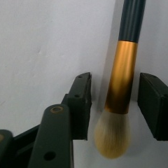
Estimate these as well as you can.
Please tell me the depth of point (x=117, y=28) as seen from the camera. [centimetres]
Approximately 10.1 centimetres
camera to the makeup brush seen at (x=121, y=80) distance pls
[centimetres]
Approximately 9.6 centimetres
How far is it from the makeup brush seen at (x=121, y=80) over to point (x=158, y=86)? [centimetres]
Approximately 2.6 centimetres
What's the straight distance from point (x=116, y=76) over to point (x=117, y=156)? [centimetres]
Approximately 5.8 centimetres
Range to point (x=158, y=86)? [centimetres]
Approximately 7.5 centimetres
